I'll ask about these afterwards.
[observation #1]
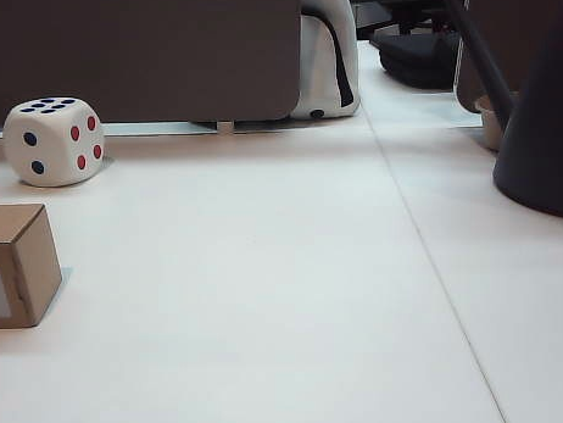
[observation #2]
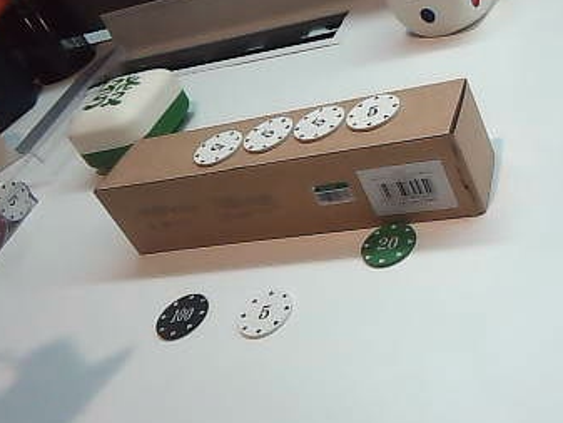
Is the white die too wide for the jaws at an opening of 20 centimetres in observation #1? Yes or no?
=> no
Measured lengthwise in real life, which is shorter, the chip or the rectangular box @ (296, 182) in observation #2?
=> chip
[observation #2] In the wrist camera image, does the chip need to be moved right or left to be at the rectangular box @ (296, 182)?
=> left
